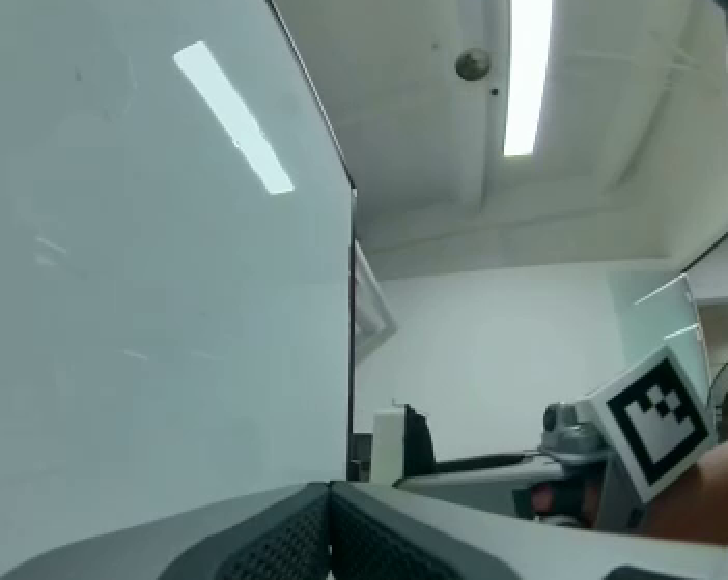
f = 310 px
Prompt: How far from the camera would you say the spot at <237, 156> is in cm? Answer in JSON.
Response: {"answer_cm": 25.0}

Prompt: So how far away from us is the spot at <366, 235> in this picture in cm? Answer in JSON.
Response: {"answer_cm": 358.4}

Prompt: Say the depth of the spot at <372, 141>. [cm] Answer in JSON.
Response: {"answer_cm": 255.6}

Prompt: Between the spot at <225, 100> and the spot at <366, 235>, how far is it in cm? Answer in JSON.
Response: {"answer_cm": 338.2}

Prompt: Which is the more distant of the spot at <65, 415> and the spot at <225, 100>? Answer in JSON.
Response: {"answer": "spot at <225, 100>"}

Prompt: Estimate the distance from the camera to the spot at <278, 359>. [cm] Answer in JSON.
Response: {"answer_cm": 28.6}

